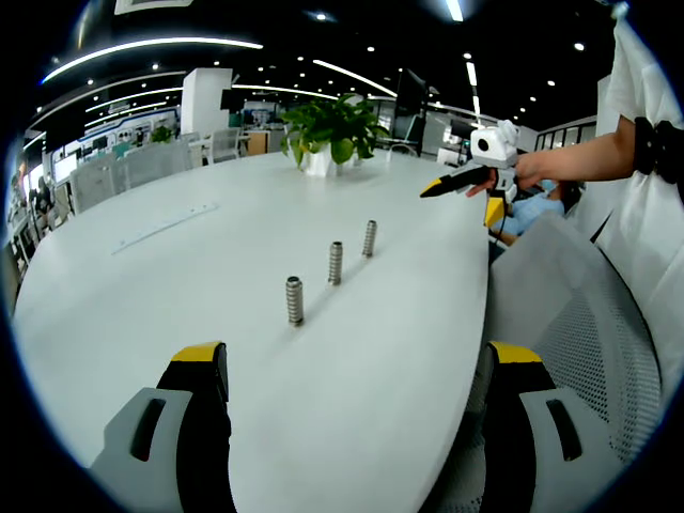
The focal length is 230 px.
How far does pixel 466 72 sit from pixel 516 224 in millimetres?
4488

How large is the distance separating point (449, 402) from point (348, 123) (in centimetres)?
70.2

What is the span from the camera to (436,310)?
0.871ft

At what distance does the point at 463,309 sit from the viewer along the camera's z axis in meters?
0.271

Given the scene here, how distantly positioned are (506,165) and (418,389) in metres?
0.343

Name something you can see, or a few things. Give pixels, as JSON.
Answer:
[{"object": "grey mesh chair", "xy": [577, 322]}]

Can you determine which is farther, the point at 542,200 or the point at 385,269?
the point at 542,200

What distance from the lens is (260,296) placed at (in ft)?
0.829

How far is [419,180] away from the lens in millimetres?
929

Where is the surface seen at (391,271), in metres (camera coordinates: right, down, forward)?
(0.057, 0.031, 0.328)

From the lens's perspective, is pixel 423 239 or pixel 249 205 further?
pixel 249 205

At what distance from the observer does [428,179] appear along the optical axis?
0.986m

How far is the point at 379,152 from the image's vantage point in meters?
1.639

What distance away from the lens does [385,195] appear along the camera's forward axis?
0.651 meters

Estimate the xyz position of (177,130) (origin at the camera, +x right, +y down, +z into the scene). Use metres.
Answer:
(-4.484, -3.088, 3.906)

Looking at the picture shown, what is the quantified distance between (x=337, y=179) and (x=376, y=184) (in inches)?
5.40

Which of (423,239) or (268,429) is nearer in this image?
(268,429)

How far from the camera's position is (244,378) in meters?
0.161
